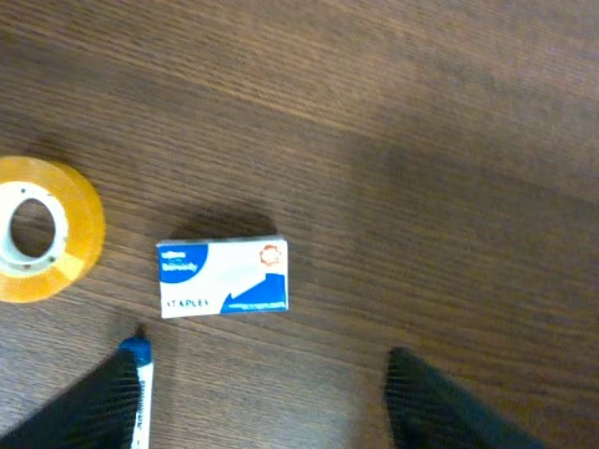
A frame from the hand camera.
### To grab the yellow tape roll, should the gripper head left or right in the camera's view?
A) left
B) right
A

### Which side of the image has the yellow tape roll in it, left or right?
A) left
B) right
A

